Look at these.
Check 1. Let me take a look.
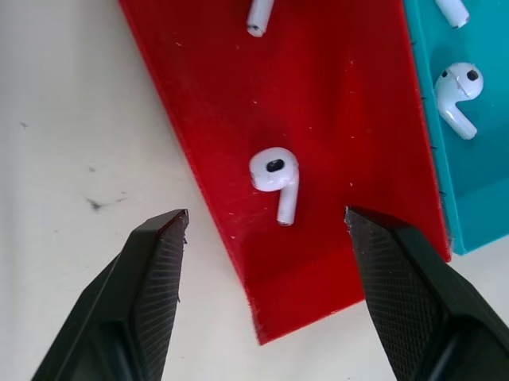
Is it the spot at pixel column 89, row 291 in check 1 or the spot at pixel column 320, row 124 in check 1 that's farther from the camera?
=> The spot at pixel column 320, row 124 in check 1
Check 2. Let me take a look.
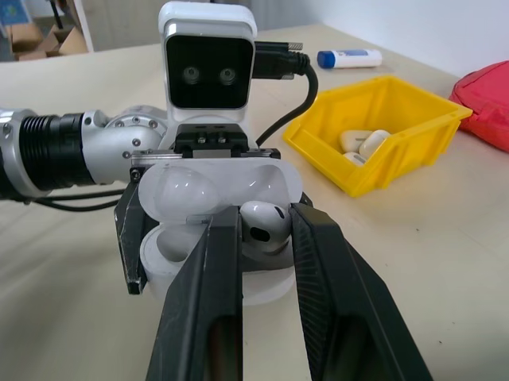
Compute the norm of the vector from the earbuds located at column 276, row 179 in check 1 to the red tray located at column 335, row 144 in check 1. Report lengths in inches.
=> 1.6 inches
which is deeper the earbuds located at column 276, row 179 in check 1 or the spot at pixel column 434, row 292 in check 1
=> The earbuds located at column 276, row 179 in check 1
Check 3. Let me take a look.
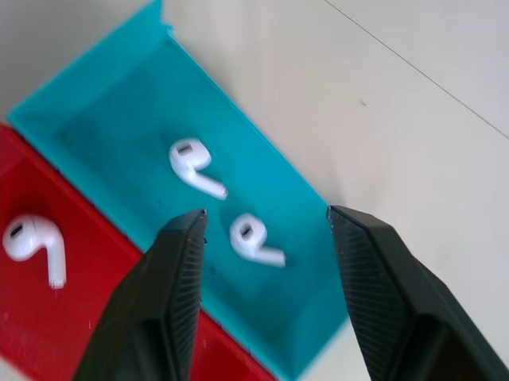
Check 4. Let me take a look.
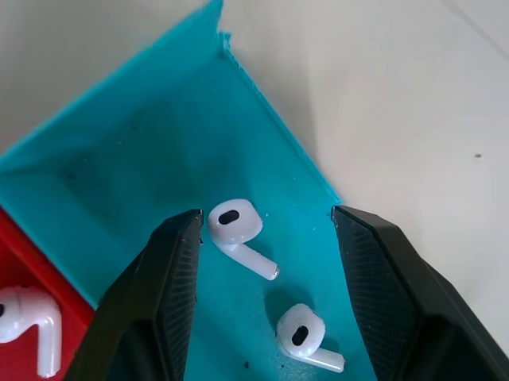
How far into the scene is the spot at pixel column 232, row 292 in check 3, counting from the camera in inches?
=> 8.3 inches
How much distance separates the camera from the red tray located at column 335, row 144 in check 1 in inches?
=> 6.2 inches
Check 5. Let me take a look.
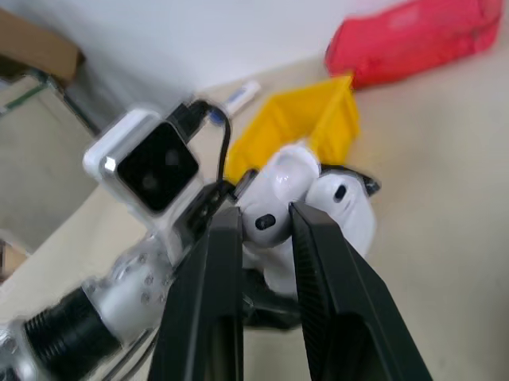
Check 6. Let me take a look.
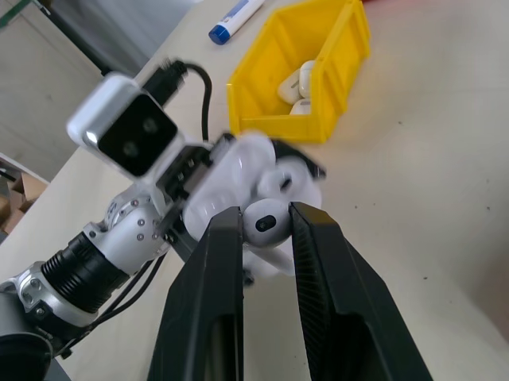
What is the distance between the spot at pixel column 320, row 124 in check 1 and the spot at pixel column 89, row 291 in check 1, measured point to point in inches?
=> 4.9 inches
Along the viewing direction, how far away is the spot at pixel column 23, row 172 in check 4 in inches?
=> 3.8 inches
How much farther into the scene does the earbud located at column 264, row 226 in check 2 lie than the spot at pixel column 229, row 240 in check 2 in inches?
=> 0.8 inches
